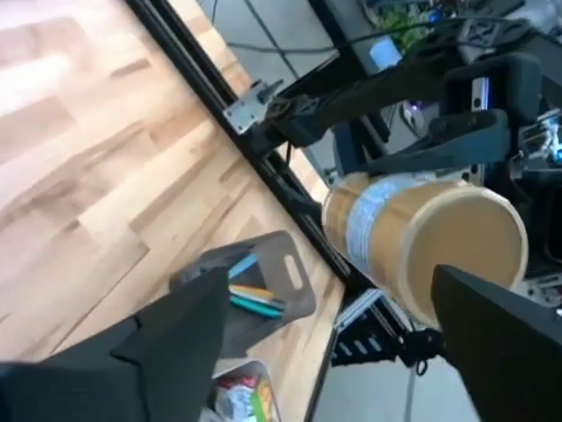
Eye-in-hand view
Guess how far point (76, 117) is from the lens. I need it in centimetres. 49.1 centimetres
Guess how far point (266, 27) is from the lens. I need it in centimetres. 278.5 centimetres
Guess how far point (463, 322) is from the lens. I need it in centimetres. 8.8 centimetres
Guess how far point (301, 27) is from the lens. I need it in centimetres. 323.5 centimetres
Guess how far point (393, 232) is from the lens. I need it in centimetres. 14.6 centimetres
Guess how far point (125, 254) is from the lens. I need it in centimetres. 47.7 centimetres
